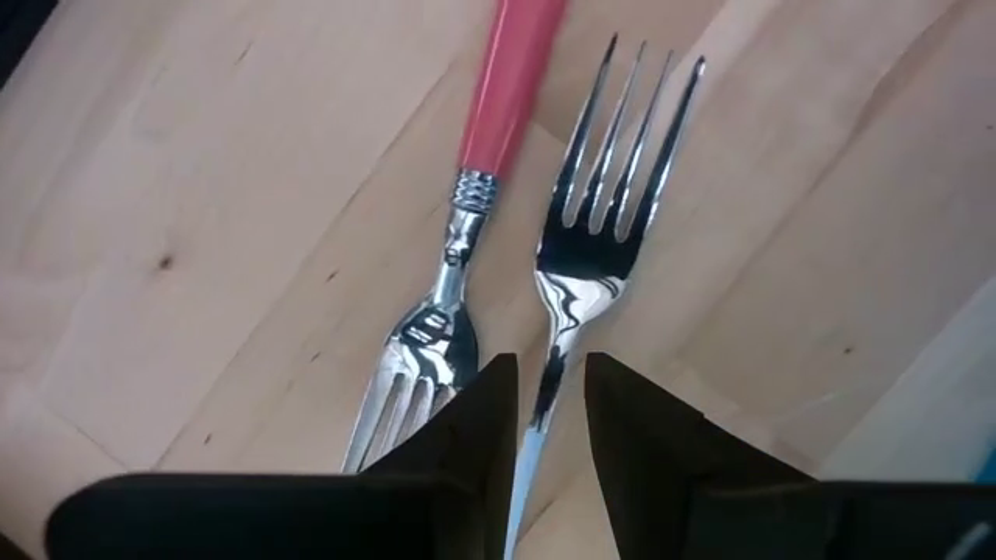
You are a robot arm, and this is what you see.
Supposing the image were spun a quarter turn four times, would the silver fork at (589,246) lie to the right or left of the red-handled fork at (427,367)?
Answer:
Right
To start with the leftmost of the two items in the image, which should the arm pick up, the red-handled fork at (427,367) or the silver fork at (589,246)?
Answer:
The red-handled fork
